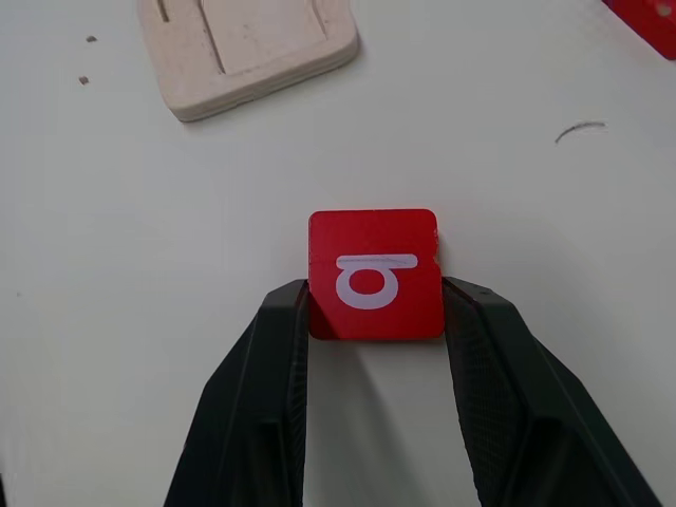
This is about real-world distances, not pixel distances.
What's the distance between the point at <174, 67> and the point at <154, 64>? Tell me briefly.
Straight line: 7 mm.
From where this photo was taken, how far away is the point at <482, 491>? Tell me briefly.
76 mm.
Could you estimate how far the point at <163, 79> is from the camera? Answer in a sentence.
It's roughly 131 mm from the lens.
